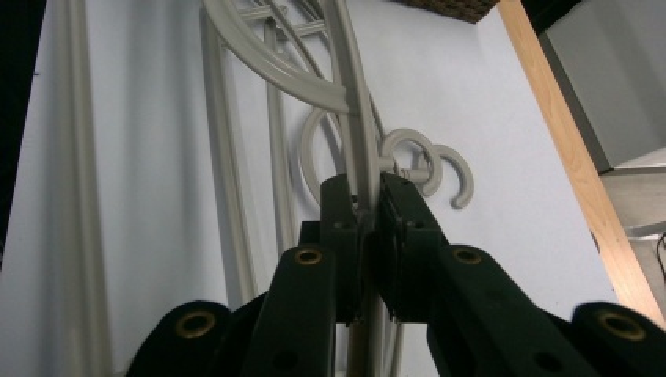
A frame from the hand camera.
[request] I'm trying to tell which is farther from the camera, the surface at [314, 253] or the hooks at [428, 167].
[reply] The hooks at [428, 167]
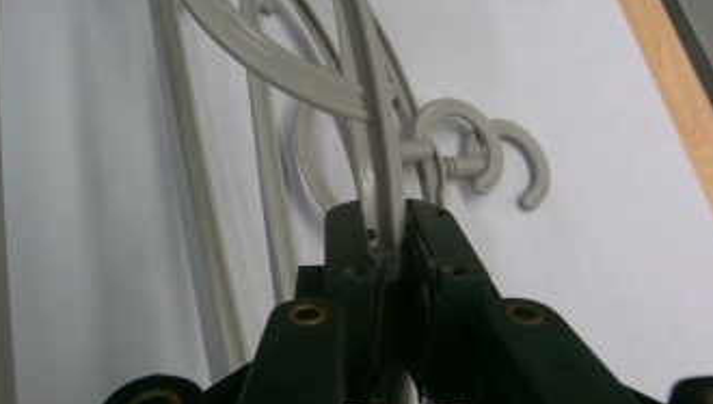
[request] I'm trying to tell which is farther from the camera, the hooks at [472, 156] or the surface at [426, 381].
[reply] The hooks at [472, 156]
